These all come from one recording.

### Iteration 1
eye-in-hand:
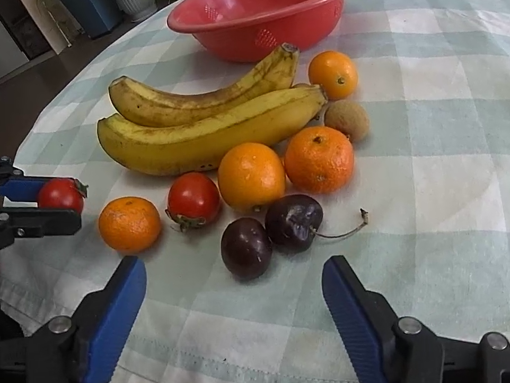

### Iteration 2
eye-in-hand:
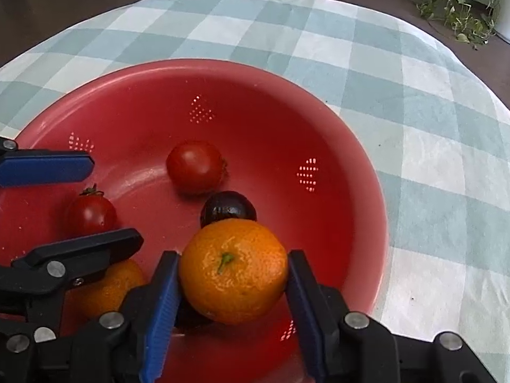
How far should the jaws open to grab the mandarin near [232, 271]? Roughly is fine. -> Probably around 37 mm.
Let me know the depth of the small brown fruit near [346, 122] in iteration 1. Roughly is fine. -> Roughly 182 mm.
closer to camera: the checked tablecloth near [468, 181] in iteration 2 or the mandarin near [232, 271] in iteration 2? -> Closer: the mandarin
